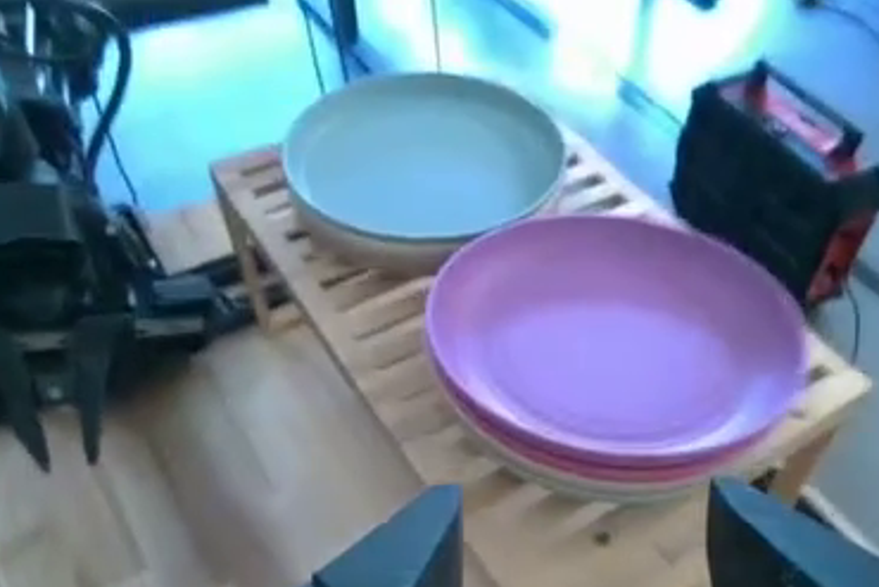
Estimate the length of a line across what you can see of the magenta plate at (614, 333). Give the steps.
True span: about 19.1 cm
Edge pixels: (428, 341), (804, 341)
Span in the image = 804 - 428 = 376 px
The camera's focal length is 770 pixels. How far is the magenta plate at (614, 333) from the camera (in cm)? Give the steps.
Distance from the camera = focal length * true span / span in the image = 770 * 19.1 / 376 = 39.1 cm
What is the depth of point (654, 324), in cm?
42.5
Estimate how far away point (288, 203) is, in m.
0.527
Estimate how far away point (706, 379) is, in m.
0.392
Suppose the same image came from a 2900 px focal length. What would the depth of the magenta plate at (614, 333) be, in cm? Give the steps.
Distance from the camera = focal length * true span / span in the image = 2900 * 19.1 / 376 = 147.3 cm
